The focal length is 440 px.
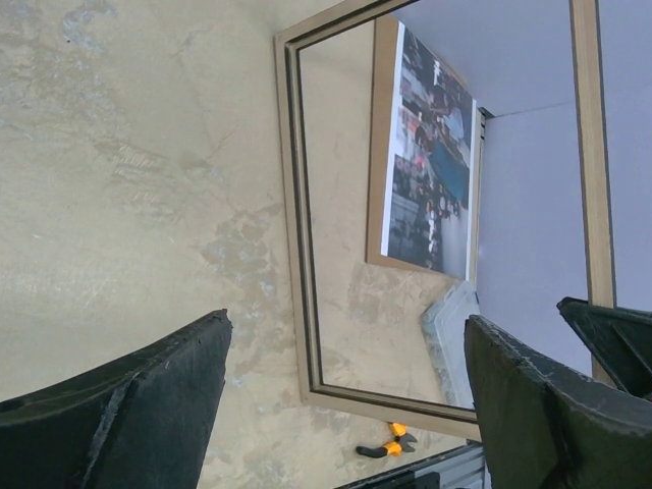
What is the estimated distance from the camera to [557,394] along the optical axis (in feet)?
0.246

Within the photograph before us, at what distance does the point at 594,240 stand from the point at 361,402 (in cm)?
29.3

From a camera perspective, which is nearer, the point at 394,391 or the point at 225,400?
the point at 225,400

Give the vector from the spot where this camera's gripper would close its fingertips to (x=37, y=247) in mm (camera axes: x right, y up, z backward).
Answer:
(-222, 24, -200)

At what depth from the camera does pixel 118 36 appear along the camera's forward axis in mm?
398

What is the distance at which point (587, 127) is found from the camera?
0.982ft

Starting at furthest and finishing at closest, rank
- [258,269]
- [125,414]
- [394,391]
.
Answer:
[394,391] > [258,269] > [125,414]

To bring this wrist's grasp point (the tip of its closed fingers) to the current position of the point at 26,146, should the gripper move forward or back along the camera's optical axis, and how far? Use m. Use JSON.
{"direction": "forward", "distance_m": 0.199}

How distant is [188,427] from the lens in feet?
0.372

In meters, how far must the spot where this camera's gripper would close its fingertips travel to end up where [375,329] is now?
0.503

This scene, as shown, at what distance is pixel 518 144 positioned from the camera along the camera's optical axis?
96.3 centimetres

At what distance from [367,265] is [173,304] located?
0.291 meters

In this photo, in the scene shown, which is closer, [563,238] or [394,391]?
[394,391]

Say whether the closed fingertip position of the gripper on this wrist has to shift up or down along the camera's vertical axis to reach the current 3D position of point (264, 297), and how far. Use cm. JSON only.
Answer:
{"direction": "down", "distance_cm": 3.4}

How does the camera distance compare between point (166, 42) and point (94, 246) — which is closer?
point (94, 246)

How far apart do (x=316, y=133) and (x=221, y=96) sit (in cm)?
14.0

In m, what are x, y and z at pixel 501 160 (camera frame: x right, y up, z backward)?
(0.409, 0.196, -0.981)

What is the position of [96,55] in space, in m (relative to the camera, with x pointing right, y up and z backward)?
(-0.190, 0.158, -0.385)

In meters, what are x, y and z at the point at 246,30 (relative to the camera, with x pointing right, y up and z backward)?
(-0.088, 0.238, -0.497)

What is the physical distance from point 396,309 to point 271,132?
0.330 meters

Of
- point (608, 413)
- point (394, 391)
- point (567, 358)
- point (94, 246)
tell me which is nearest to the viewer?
point (608, 413)

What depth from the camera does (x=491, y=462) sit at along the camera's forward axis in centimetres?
11.0

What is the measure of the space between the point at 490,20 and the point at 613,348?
0.607 metres

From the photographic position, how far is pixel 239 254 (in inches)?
18.72

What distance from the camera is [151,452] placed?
0.095 meters

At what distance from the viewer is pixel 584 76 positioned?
0.296 metres

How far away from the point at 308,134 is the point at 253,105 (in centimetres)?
7.9
